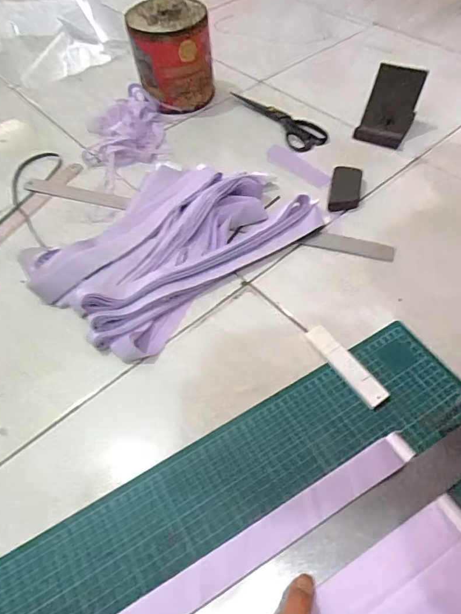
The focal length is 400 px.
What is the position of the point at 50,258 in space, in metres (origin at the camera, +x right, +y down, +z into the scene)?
(-0.245, -0.065, 0.560)

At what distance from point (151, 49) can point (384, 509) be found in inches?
30.86

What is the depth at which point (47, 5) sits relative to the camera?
108.6cm

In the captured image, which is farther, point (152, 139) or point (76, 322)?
point (152, 139)

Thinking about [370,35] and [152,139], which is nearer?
[152,139]

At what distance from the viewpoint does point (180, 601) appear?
33.7cm

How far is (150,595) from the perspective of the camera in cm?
34.1

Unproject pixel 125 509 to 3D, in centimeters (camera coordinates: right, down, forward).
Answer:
(-10.4, 20.1, 39.3)

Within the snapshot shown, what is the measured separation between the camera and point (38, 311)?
0.553 m

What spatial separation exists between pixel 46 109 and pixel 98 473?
73.9 centimetres

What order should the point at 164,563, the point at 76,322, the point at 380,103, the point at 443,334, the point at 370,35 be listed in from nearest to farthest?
the point at 164,563, the point at 443,334, the point at 76,322, the point at 380,103, the point at 370,35

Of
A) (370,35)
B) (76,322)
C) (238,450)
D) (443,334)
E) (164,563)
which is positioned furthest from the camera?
(370,35)

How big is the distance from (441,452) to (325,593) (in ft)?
0.584

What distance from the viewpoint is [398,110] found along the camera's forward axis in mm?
710

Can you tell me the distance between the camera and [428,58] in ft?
3.029

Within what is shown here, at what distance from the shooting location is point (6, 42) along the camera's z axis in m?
1.013

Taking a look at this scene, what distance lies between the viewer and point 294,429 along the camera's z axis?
424 millimetres

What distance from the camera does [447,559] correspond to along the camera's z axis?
33.8 cm

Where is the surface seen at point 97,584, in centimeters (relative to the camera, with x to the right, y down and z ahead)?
(-12.0, 25.2, 35.8)

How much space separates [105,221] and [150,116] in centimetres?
28.1

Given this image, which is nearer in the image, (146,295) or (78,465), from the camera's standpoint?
(78,465)

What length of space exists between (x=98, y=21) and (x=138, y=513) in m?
1.086

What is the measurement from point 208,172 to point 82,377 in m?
0.391
